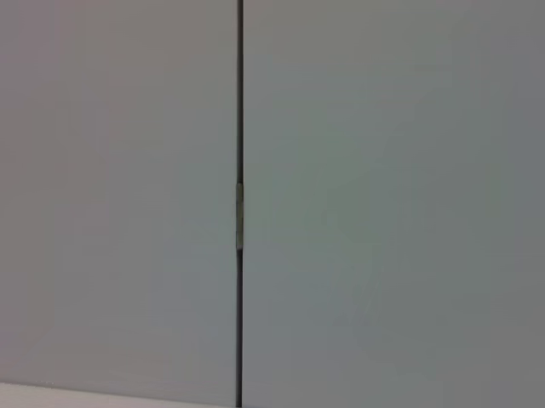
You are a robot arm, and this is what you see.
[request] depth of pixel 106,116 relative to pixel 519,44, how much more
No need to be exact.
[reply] 5 cm
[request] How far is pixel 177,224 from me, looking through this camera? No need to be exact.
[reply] 38 cm
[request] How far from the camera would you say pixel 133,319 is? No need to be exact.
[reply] 40 cm
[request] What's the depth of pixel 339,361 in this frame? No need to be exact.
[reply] 38 cm
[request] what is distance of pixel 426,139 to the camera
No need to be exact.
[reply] 34 cm
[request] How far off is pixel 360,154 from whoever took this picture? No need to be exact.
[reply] 35 cm
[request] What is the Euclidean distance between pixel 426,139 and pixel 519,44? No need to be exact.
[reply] 8 cm
